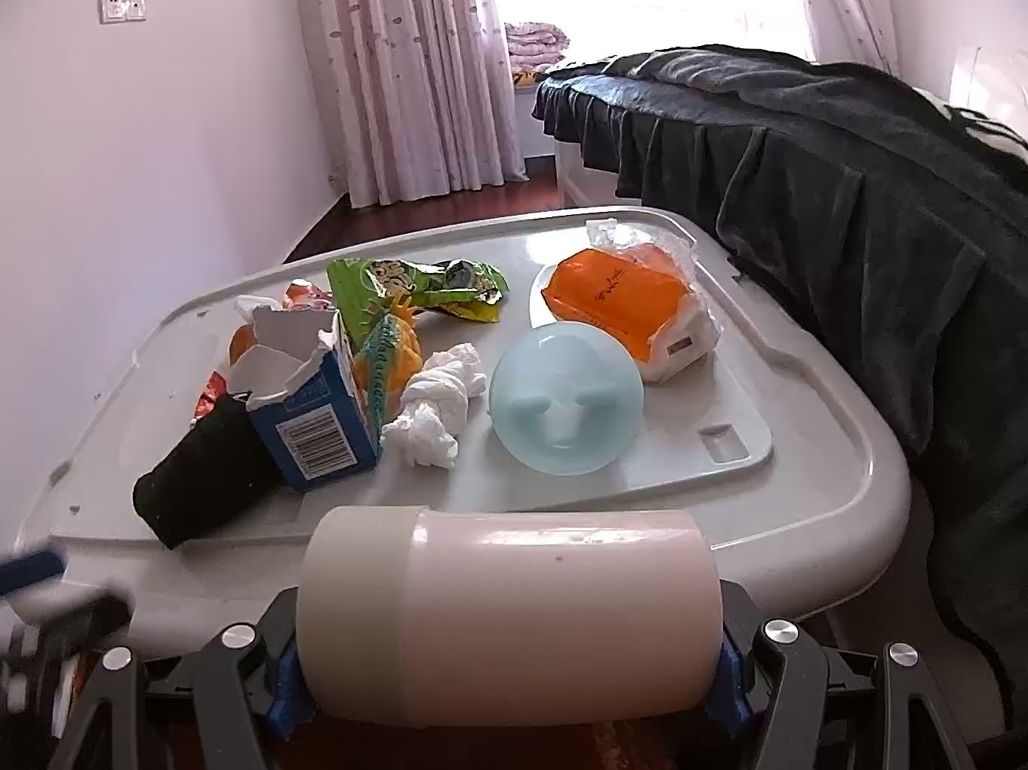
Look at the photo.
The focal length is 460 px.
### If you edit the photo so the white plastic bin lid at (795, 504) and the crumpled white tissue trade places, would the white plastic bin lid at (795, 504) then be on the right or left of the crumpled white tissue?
Left

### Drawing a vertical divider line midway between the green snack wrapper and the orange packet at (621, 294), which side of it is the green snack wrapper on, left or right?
Left

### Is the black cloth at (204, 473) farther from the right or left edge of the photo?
Right

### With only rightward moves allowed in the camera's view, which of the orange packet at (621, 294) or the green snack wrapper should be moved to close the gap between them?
The green snack wrapper

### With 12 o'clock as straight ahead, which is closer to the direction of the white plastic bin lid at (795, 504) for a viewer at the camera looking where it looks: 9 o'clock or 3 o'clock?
3 o'clock

